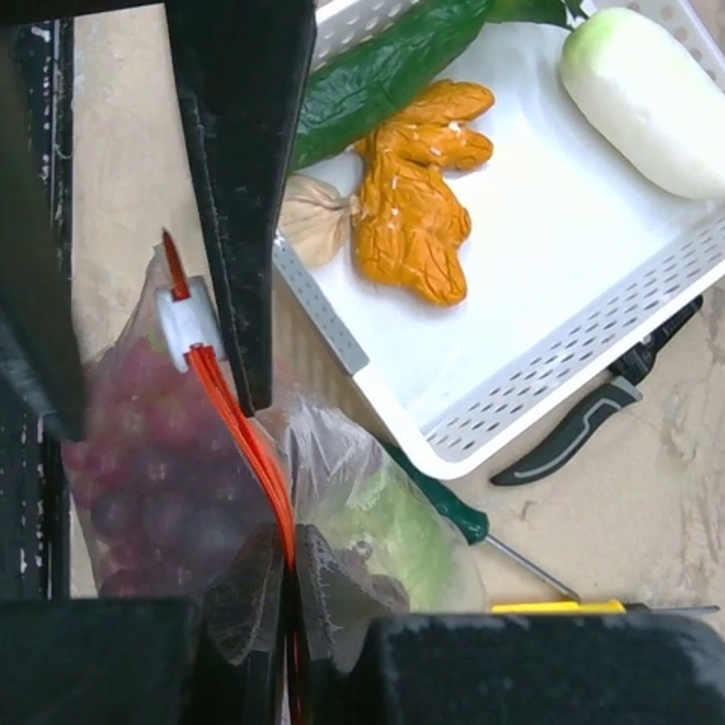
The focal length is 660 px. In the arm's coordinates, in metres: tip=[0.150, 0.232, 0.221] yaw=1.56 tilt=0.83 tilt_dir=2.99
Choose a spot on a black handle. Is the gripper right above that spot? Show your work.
Black handle: at (615, 393)
Where the gripper would land: (254, 496)
Gap right in the image ≈ 0.225 m
Gap up in the image ≈ 0.040 m
Image right, in the arm's axes = (cos(yaw), sin(yaw)) = (cos(1.56), sin(1.56)) = (0.011, 1.000)
Image up, in the arm's axes = (-sin(yaw), cos(yaw)) = (-1.000, 0.011)
Move = gap right × image right + gap up × image up = 0.225 × (0.011, 1.000) + 0.040 × (-1.000, 0.011) = (-0.038, 0.225) m
Goal = tip + move = (0.150, 0.232) + (-0.038, 0.225) = (0.112, 0.457) m
Distance to move = √((-0.038)² + 0.225²) = 0.228 m
Lined up (within 0.02 m)? 0.228 ≥ 0.02, so no
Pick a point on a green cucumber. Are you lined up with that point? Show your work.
Green cucumber: at (379, 74)
Where the gripper would land: (254, 496)
Gap right in the image ≈ 0.071 m
Gap up in the image ≈ 0.199 m
Image right, in the arm's axes = (cos(yaw), sin(yaw)) = (cos(1.56), sin(1.56)) = (0.011, 1.000)
Image up, in the arm's axes = (-sin(yaw), cos(yaw)) = (-1.000, 0.011)
Move = gap right × image right + gap up × image up = 0.071 × (0.011, 1.000) + 0.199 × (-1.000, 0.011) = (-0.198, 0.073) m
Goal = tip + move = (0.150, 0.232) + (-0.198, 0.073) = (-0.048, 0.305) m
Distance to move = √((-0.198)² + 0.073²) = 0.211 m
Lined up (within 0.02 m)? 0.211 ≥ 0.02, so no
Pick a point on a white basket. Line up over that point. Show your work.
White basket: at (464, 370)
Where the gripper would land: (254, 496)
Gap right in the image ≈ 0.133 m
Gap up in the image ≈ 0.054 m
Image right, in the arm's axes = (cos(yaw), sin(yaw)) = (cos(1.56), sin(1.56)) = (0.011, 1.000)
Image up, in the arm's axes = (-sin(yaw), cos(yaw)) = (-1.000, 0.011)
Move = gap right × image right + gap up × image up = 0.133 × (0.011, 1.000) + 0.054 × (-1.000, 0.011) = (-0.053, 0.134) m
Goal = tip + move = (0.150, 0.232) + (-0.053, 0.134) = (0.097, 0.366) m
Distance to move = √((-0.053)² + 0.134²) = 0.144 m
Lined up before the move (within 0.02 m)? 0.144 ≥ 0.02, so no
